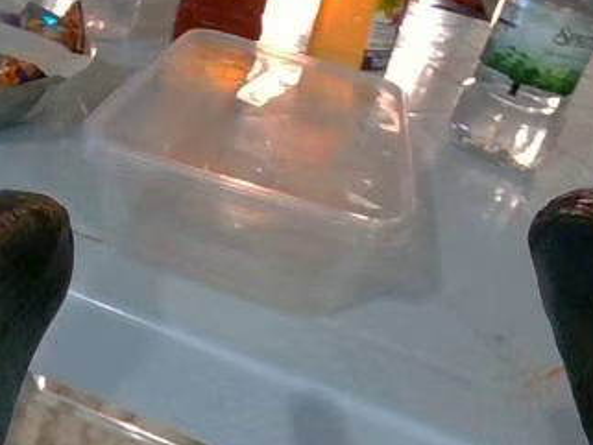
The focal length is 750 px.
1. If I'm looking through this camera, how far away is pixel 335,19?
459 millimeters
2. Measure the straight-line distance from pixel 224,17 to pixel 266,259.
240 millimeters
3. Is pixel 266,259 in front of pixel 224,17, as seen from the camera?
Yes
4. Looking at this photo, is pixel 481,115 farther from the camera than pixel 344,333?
Yes
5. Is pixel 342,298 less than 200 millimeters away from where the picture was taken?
No
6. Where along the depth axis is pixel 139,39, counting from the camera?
505 millimeters
